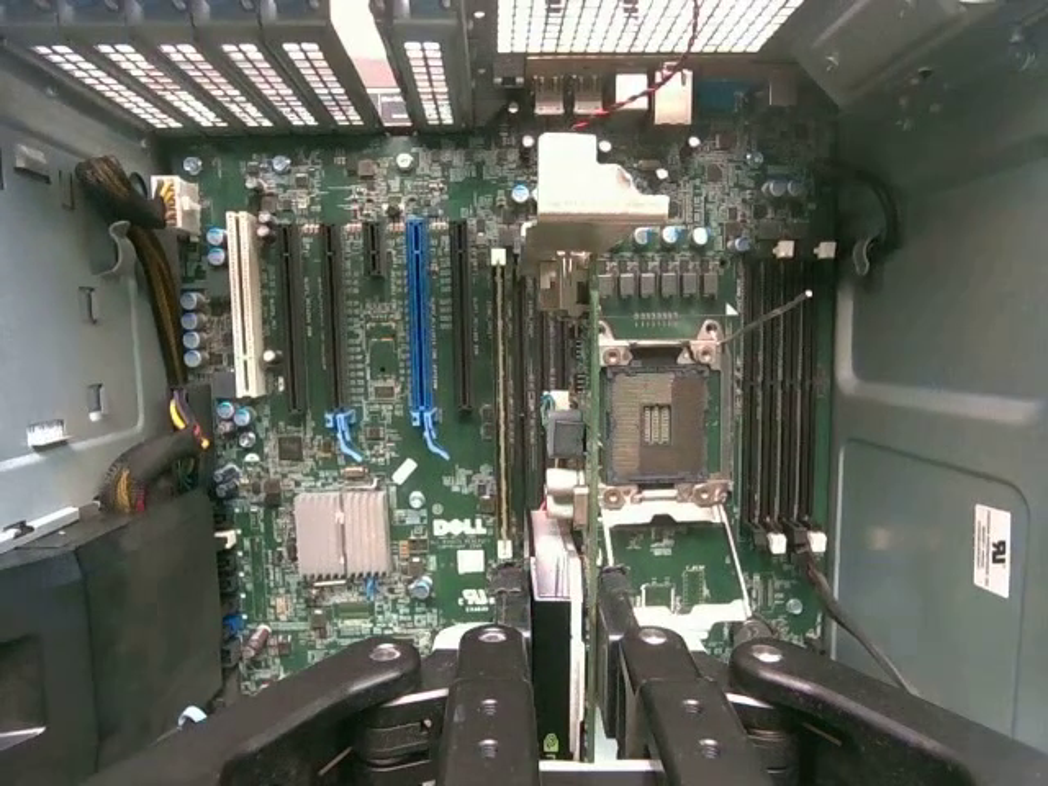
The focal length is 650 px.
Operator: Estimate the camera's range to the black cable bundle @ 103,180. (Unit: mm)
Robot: ~238 millimeters
